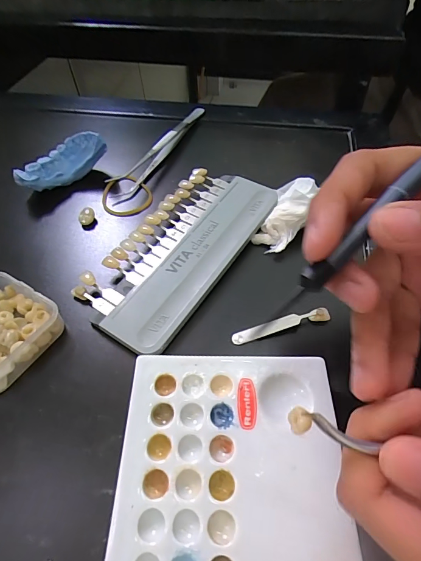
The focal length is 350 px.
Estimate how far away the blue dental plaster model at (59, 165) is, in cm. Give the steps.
Opposite edges: (20, 186), (101, 137)
Real span ≈ 7.3 cm
Apparent span = √((101 - 20)² + (186 - 137)²) = 95 px
Distance = focal length · real span / apparent span = 350 · 7.3 / 95 = 26.9 cm
